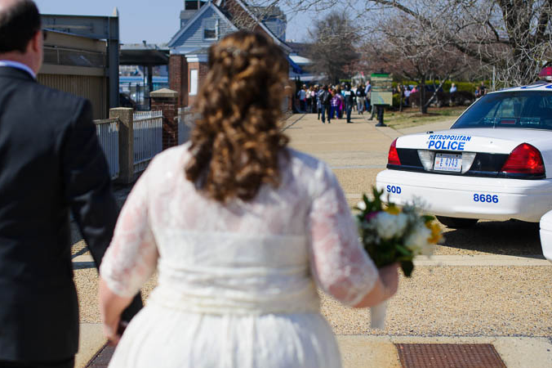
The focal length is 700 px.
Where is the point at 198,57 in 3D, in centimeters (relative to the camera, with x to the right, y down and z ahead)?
(-496, -802, 4422)

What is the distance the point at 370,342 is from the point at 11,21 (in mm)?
3341

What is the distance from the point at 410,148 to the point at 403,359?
3.40 metres

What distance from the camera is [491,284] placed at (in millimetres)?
6144

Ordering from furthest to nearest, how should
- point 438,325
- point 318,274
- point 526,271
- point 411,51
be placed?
point 411,51
point 526,271
point 438,325
point 318,274

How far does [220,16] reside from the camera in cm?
4571

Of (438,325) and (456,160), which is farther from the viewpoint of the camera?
(456,160)

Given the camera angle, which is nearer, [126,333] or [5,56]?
[126,333]

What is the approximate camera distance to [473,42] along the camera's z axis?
499 inches

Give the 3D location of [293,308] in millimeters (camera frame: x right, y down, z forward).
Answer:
(50, 354, 1996)

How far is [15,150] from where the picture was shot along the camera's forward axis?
234 centimetres

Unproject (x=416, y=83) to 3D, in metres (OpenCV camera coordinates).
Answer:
(9.22, -6.55, 45.98)

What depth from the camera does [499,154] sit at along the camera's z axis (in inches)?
268

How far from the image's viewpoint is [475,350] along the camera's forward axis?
4.69 m

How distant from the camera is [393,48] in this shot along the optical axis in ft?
44.6

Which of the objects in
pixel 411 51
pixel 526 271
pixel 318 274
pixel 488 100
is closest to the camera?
pixel 318 274

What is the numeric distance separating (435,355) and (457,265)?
7.45ft

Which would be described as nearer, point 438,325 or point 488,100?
point 438,325

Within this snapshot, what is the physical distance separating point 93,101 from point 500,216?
12.0 metres

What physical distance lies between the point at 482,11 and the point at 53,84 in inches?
319

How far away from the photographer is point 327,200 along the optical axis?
6.30 ft

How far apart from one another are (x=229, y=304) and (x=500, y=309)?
4.05 meters

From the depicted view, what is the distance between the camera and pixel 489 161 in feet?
22.5
